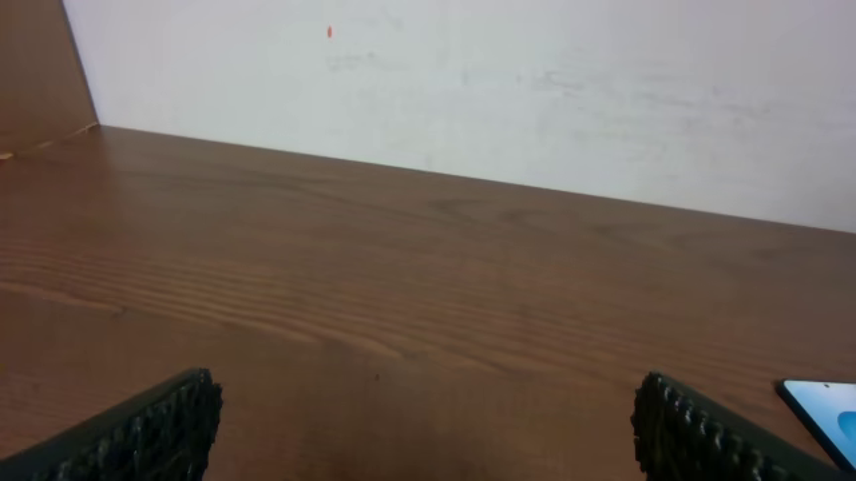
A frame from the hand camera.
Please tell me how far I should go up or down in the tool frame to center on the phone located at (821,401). 0.170 metres down.
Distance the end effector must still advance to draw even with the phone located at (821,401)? About 0.158 metres.
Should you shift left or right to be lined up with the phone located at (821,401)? Right!
